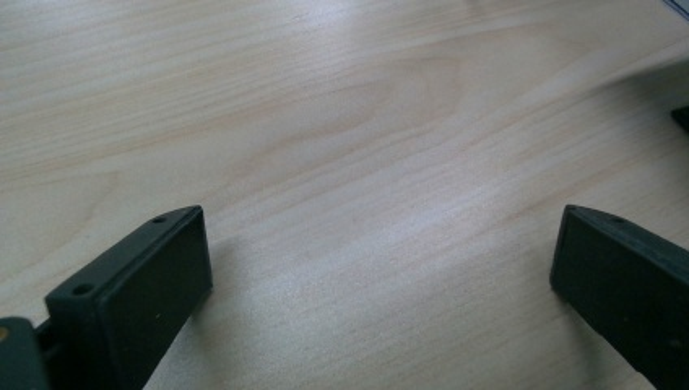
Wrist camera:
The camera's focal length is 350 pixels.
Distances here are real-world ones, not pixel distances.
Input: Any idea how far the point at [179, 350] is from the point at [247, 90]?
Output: Around 89 millimeters.
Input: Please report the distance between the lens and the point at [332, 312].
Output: Around 94 millimeters.
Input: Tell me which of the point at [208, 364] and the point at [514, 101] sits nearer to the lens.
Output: The point at [208, 364].
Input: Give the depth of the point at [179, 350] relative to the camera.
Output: Around 80 millimeters.
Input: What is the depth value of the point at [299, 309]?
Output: Around 95 millimeters.
